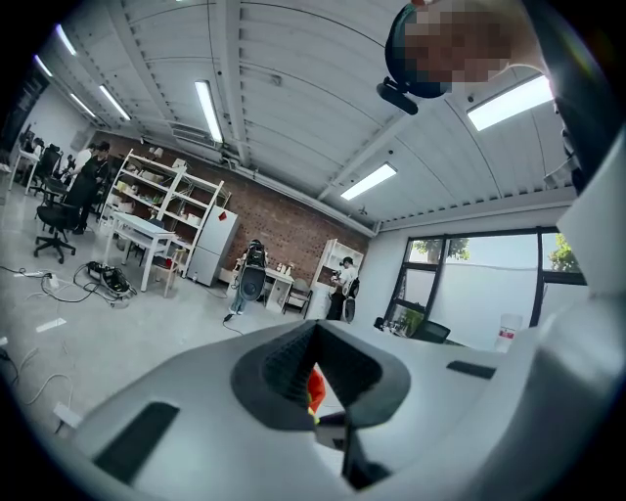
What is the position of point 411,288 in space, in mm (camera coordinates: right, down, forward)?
(1987, 787, 2636)

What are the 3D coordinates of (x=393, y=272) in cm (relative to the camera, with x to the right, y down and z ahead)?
(180.5, 51.8, 307.2)

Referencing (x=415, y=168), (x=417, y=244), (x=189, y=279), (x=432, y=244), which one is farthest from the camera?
(x=417, y=244)

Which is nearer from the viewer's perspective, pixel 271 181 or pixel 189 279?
pixel 189 279

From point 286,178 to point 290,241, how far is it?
4.959 feet

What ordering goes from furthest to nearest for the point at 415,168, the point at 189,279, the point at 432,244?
the point at 432,244 > the point at 189,279 > the point at 415,168

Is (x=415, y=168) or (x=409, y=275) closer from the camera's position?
(x=415, y=168)

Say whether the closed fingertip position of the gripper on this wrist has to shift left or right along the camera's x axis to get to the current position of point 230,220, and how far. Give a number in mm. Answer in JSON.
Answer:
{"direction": "left", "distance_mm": 1545}

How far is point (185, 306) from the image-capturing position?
1448 mm

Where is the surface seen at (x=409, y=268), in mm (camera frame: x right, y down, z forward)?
(2034, 405, 2807)

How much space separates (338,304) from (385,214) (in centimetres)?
227.5

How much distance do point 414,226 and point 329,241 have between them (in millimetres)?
2032

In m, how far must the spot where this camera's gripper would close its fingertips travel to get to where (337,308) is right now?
2.976

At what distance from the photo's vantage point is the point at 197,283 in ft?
7.429

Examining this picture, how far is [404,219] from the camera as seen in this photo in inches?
117.33

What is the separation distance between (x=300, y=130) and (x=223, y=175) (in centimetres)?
222.3

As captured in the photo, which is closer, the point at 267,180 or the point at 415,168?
the point at 415,168

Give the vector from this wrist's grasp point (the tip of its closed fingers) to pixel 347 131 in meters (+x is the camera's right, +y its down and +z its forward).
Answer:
(0.424, -1.561, 1.448)

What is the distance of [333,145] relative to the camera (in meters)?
1.879

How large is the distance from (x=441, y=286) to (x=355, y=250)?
2256 millimetres

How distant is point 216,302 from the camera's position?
6.527ft

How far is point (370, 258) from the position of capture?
3849 mm

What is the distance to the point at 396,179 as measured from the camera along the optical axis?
6.644 feet

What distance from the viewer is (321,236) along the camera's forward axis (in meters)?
3.629

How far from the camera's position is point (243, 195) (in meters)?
3.059

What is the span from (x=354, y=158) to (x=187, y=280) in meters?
3.422

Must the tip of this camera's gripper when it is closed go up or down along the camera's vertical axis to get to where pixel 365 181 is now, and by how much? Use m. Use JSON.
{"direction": "up", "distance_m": 1.020}
